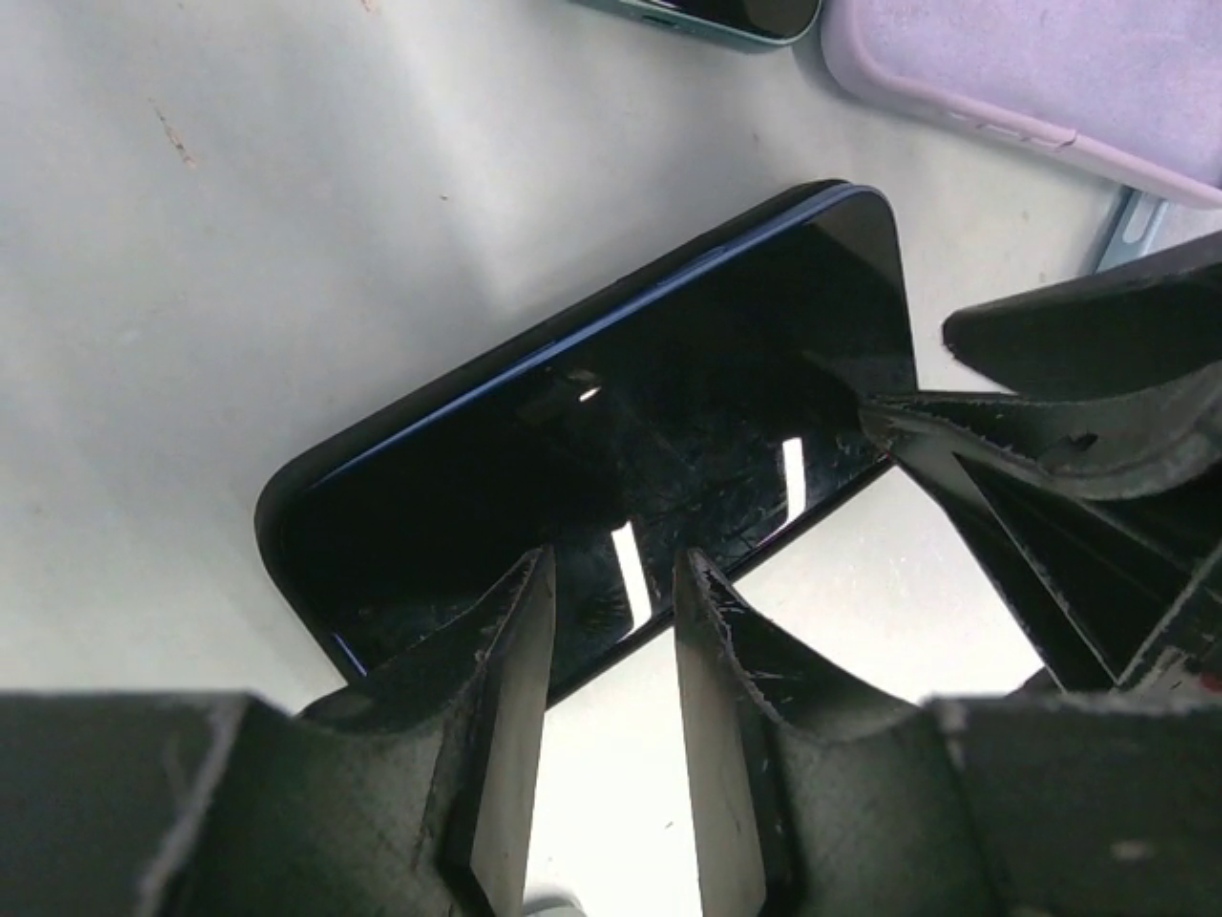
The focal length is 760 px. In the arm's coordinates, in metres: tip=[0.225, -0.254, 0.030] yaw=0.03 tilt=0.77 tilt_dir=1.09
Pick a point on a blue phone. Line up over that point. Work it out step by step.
Blue phone: pixel (669, 419)
Spot straight below the gripper: (586, 529)
Error right in the image ≈ 0.019 m
Error up in the image ≈ 0.022 m
Image right, in the arm's axes = (cos(yaw), sin(yaw)) = (cos(0.03), sin(0.03)) = (1.000, 0.030)
Image up, in the arm's axes = (-sin(yaw), cos(yaw)) = (-0.030, 1.000)
Move = error right × image right + error up × image up = 0.019 × (1.000, 0.030) + 0.022 × (-0.030, 1.000) = (0.018, 0.023) m
Target = tip + move = (0.225, -0.254) + (0.018, 0.023) = (0.243, -0.231) m
Distance to move = √(0.018² + 0.023²) = 0.029 m
Lined up before moving (within 0.02 m)? 0.029 ≥ 0.02, so no
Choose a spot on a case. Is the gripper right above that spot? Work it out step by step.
Case: pixel (1110, 86)
Spot straight below the gripper: (586, 529)
Error right in the image ≈ 0.165 m
Error up in the image ≈ 0.101 m
Image right, in the arm's axes = (cos(yaw), sin(yaw)) = (cos(0.03), sin(0.03)) = (1.000, 0.030)
Image up, in the arm's axes = (-sin(yaw), cos(yaw)) = (-0.030, 1.000)
Move = error right × image right + error up × image up = 0.165 × (1.000, 0.030) + 0.101 × (-0.030, 1.000) = (0.162, 0.106) m
Target = tip + move = (0.225, -0.254) + (0.162, 0.106) = (0.387, -0.148) m
Distance to move = √(0.162² + 0.106²) = 0.194 m
Lined up (within 0.02 m)? 0.194 ≥ 0.02, so no
